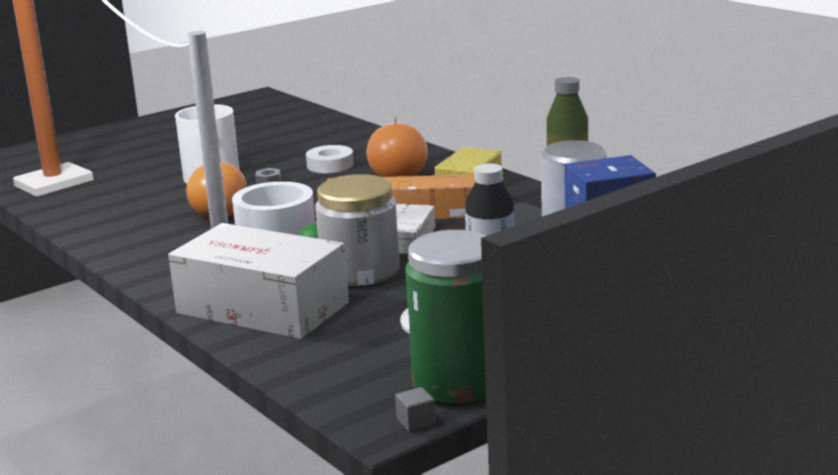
> How far do you reckon the roll of tape located at (275, 216) is from the box located at (260, 279)?
(A) 0.39 metres
(B) 0.64 metres
(C) 0.23 metres
(D) 0.14 metres
C
> How wide does the cube located at (415, 409) measure?
(A) 0.03 metres
(B) 0.02 metres
(C) 0.01 metres
A
> Can you estimate how wide the jar located at (361, 226) actually is?
(A) 0.08 metres
(B) 0.05 metres
A
